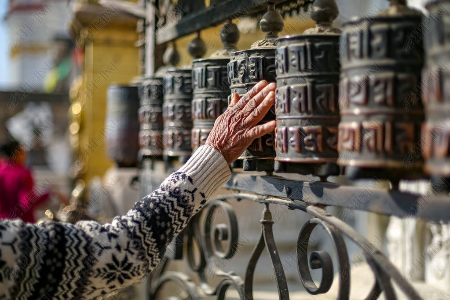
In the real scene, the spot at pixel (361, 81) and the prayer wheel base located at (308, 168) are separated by 0.21 m, point to point.
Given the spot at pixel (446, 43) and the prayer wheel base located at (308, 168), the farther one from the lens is the prayer wheel base located at (308, 168).
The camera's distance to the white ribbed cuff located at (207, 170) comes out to 1.44 m.
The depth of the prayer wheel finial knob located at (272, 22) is 1.44 m.
